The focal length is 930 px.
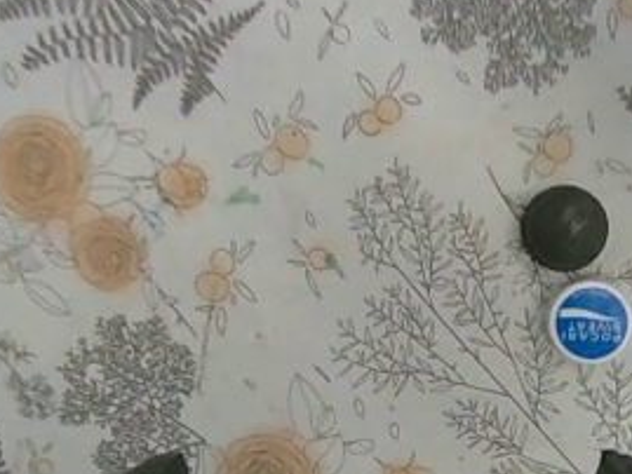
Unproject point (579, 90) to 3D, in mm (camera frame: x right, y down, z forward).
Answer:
(91, -50, 321)

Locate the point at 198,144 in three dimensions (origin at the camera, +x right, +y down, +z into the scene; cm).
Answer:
(-4.2, -3.3, 35.0)

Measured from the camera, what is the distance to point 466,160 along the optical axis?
32.9 cm

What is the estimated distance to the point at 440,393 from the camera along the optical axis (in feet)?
1.094

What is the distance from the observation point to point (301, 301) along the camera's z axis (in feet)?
1.127

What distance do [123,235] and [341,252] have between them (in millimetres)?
84

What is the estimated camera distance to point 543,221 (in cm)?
31.4

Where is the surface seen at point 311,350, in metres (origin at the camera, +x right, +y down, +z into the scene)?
(-0.001, 0.043, 0.343)

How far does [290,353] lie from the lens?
1.132 feet

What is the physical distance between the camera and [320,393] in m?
0.343

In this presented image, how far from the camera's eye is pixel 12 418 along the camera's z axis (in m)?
0.370

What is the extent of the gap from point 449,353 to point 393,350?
2.1cm

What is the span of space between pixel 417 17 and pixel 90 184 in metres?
0.135

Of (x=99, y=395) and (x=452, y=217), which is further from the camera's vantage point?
(x=99, y=395)

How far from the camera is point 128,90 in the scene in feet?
1.165

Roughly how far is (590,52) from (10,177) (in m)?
0.219

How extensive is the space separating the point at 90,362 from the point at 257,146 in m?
0.106

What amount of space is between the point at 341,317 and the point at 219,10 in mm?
118

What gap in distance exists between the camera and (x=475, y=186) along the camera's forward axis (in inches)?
12.95
